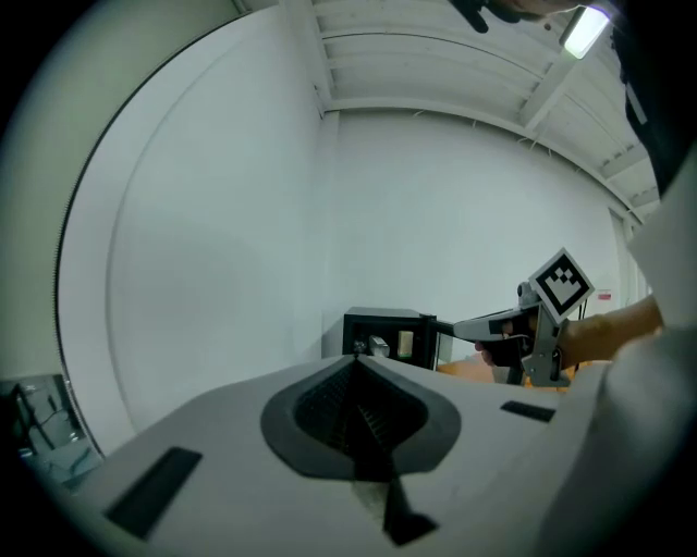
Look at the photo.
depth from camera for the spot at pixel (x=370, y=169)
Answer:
around 109.2 cm
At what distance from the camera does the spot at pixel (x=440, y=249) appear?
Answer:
around 99.0 cm
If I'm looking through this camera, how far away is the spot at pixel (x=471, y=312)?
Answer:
around 93.2 cm
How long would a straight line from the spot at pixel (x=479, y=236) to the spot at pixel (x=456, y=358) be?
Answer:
around 85.1 cm
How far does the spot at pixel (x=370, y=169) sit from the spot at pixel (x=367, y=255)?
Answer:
around 66.9 cm
